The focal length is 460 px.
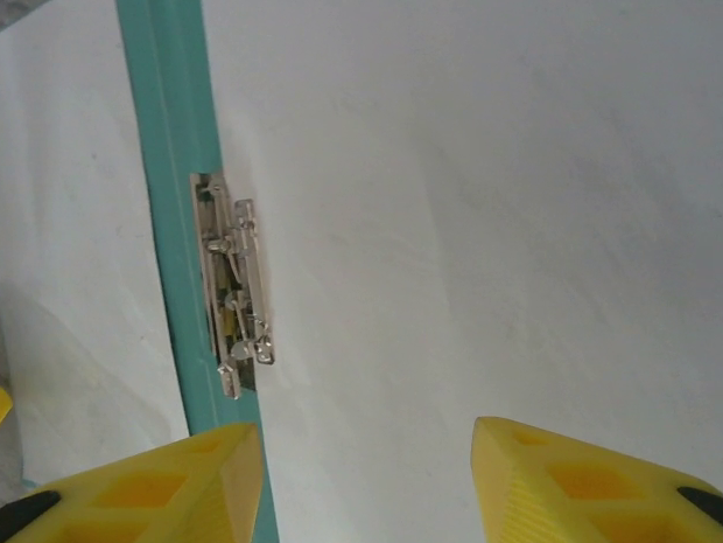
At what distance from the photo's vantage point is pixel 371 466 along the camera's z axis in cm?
17.8

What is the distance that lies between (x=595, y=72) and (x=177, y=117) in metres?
0.17

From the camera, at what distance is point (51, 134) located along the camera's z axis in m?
0.26

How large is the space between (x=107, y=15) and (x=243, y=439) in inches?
9.00

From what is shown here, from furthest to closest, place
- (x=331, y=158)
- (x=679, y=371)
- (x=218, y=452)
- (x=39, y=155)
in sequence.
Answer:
(x=39, y=155) → (x=331, y=158) → (x=679, y=371) → (x=218, y=452)

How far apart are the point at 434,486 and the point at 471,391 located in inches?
1.63

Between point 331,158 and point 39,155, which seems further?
point 39,155

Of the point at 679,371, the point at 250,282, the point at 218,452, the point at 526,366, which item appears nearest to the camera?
the point at 218,452

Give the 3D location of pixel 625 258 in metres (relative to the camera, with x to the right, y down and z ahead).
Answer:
(0.071, -0.003, 0.122)

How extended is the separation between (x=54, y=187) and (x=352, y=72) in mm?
214

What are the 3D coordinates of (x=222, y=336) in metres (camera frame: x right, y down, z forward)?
(-0.061, 0.029, 0.200)

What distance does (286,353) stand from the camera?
0.19 metres

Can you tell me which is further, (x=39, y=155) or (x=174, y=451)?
(x=39, y=155)

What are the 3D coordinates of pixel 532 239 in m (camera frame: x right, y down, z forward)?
(0.050, -0.009, 0.134)

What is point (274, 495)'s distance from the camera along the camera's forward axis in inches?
8.27

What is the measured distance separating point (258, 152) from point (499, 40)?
0.10 metres

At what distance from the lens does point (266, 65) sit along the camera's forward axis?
173mm

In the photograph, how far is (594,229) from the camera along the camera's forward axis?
125 mm

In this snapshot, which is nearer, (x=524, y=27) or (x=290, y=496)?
(x=524, y=27)

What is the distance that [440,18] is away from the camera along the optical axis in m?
0.14

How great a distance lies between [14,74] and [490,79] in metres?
0.29

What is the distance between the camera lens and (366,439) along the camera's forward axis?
17.7cm

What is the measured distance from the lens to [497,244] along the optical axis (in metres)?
0.14
